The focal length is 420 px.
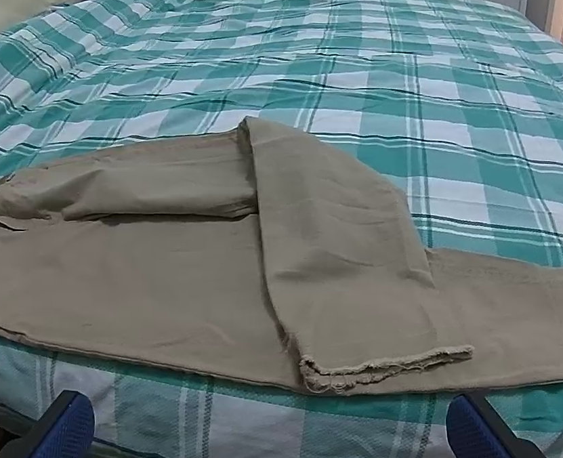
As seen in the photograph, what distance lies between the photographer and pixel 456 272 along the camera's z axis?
39.7 cm

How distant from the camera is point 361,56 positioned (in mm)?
877

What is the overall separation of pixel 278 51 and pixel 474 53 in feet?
1.581

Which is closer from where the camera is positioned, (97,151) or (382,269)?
(382,269)

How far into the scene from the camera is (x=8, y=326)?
1.157 ft

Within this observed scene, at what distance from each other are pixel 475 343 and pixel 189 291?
267 millimetres

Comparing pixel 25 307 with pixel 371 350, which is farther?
pixel 25 307

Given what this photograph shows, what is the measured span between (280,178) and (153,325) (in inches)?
8.23

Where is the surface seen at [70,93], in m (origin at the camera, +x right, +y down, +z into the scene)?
(-0.504, -0.339, 0.879)

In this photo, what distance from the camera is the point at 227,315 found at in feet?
1.185

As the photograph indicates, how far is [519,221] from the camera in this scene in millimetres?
455

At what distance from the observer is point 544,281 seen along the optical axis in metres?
0.371

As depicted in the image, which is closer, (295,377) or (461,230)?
(295,377)

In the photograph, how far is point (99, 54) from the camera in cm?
108.4

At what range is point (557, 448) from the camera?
24.3cm

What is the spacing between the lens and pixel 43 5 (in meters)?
1.248

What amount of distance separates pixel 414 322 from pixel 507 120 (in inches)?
19.76

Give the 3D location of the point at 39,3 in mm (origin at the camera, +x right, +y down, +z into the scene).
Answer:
(-904, -894, 1228)

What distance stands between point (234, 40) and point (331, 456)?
42.02 inches

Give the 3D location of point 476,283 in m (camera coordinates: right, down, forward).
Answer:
(0.195, 0.051, 0.382)

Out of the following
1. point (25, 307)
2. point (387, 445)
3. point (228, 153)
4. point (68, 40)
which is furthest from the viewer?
point (68, 40)

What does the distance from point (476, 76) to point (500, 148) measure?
292mm

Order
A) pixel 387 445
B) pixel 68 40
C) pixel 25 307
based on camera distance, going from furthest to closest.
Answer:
pixel 68 40
pixel 25 307
pixel 387 445
